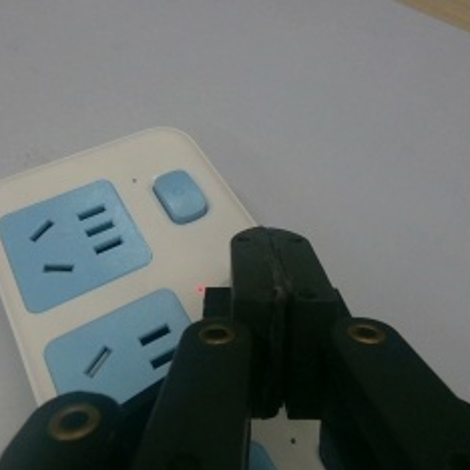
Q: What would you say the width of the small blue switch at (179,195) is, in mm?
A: 12mm
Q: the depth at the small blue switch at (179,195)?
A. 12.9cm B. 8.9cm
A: A. 12.9cm
